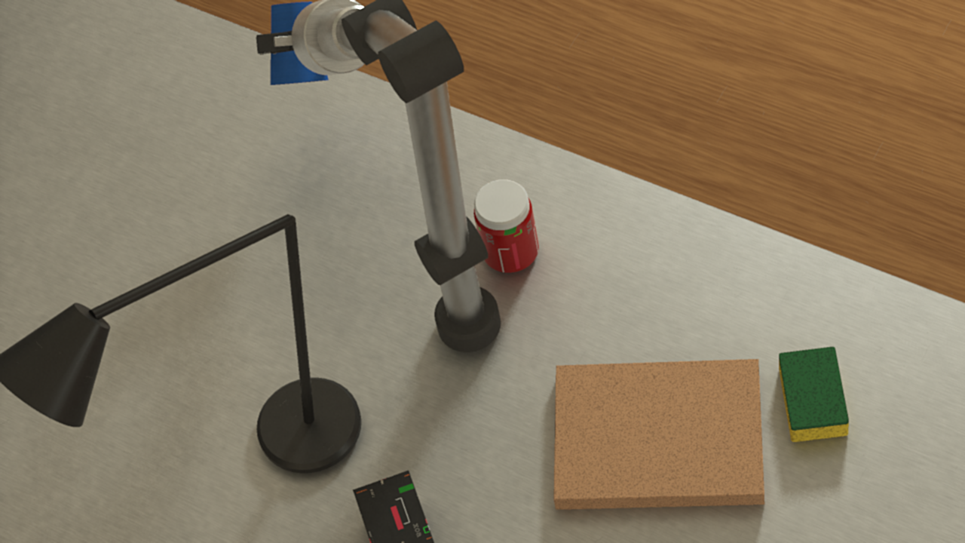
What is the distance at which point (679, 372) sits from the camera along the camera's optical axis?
92.38 inches

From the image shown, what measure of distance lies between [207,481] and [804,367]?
66.6 cm

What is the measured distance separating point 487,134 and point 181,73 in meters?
0.408

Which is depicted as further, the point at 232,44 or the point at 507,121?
the point at 507,121

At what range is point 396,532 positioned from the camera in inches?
87.53

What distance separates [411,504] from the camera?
223.8 centimetres

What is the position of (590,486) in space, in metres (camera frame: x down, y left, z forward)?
(0.228, -0.115, 2.284)

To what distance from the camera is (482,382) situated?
2398 millimetres

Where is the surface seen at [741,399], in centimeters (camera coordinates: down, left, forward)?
(13.8, -28.0, 231.9)

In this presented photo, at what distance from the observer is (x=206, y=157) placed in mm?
2618

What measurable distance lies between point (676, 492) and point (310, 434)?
0.411 m

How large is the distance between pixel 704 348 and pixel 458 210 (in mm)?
360

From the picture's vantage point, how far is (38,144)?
2661mm

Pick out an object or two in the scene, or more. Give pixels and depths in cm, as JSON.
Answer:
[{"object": "sponge", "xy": [813, 394], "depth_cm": 230.3}]

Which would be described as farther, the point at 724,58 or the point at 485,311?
the point at 724,58

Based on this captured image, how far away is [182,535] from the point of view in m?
2.339

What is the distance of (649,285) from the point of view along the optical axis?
2.441 m

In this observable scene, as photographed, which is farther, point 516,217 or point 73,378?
point 516,217
